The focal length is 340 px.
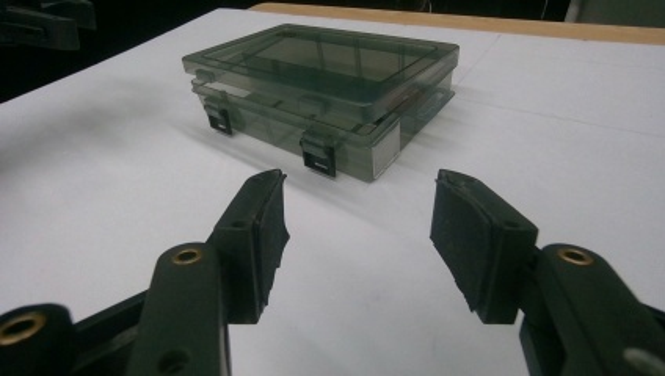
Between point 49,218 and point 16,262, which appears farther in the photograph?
point 49,218

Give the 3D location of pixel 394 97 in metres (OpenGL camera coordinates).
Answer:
(0.040, 0.057, -0.213)

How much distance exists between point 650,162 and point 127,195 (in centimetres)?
36.2

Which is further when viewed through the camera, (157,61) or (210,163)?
(157,61)

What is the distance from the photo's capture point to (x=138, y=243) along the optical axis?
227 millimetres

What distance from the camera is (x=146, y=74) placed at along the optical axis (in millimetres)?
446

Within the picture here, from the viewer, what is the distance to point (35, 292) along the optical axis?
0.688 ft

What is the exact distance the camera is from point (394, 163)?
0.246 meters

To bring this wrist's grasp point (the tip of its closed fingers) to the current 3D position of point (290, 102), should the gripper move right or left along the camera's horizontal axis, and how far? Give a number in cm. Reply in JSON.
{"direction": "left", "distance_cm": 3.6}

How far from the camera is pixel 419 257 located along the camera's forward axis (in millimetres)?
186

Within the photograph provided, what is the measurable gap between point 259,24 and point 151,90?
217 mm

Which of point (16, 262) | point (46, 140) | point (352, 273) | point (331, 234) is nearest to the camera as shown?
point (352, 273)

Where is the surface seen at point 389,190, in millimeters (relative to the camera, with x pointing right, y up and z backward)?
(39, -1, -227)

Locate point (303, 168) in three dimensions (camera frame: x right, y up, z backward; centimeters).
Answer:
(-2.1, 1.6, -25.7)

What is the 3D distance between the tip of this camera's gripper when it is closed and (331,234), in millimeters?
98

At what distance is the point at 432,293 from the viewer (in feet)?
0.559

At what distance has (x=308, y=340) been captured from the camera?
0.162 metres

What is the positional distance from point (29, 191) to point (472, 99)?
1.275 feet

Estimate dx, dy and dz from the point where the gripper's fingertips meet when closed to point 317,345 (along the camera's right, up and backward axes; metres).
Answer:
(-0.015, -0.066, -0.048)

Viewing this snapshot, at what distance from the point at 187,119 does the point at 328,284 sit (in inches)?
9.68

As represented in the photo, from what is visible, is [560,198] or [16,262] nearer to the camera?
[560,198]

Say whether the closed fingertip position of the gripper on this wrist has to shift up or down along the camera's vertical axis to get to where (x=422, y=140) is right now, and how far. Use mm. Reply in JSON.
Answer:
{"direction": "up", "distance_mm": 46}

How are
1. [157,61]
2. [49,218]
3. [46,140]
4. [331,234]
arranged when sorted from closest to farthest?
[331,234], [49,218], [46,140], [157,61]

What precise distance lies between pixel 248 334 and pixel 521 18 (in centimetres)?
173.0

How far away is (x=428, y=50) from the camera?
0.277 meters

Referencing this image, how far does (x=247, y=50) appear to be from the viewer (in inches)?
12.83

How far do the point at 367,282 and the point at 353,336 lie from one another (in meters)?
0.029
